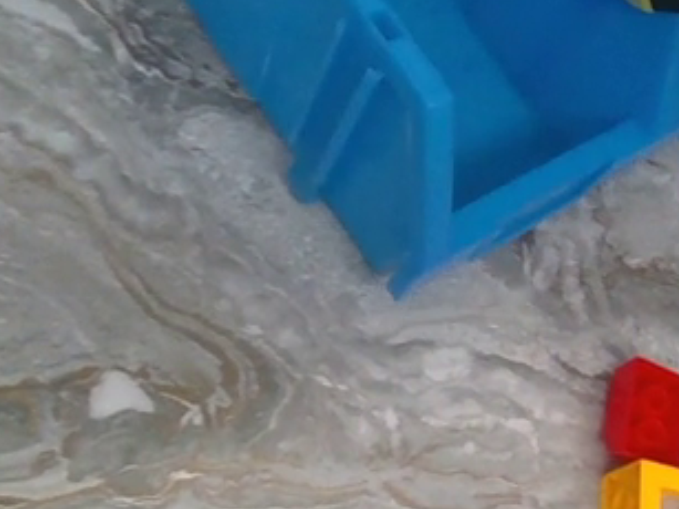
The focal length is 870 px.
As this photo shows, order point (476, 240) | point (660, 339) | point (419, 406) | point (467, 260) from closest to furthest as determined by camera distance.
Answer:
point (476, 240)
point (419, 406)
point (467, 260)
point (660, 339)

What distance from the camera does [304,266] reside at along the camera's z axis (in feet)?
1.22

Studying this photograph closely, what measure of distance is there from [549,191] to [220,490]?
0.565ft

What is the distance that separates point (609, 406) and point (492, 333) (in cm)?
6.3

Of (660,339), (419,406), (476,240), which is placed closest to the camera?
(476,240)

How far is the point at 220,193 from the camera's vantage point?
37.4 cm

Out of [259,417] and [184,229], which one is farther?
[184,229]

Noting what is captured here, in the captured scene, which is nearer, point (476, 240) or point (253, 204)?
point (476, 240)

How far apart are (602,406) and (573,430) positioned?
2.1 cm

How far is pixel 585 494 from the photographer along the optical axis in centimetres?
36.1

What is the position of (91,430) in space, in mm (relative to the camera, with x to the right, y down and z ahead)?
(-87, 63, 319)

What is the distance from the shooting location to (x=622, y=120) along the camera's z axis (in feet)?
1.26

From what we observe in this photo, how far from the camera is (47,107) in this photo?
369 mm

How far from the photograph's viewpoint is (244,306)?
0.36m

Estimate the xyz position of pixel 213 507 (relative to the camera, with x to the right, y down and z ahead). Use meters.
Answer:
(-0.046, 0.092, 0.318)

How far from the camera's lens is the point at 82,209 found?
35.5 cm

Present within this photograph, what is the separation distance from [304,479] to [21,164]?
0.16 metres

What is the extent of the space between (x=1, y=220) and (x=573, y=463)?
0.25 metres

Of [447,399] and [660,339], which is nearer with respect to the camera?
[447,399]

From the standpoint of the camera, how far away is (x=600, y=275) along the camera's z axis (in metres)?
0.42

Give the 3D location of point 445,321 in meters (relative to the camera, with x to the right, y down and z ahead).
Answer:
(0.047, 0.030, 0.379)

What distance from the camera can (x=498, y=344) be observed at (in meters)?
0.38

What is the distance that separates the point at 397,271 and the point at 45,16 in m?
0.18
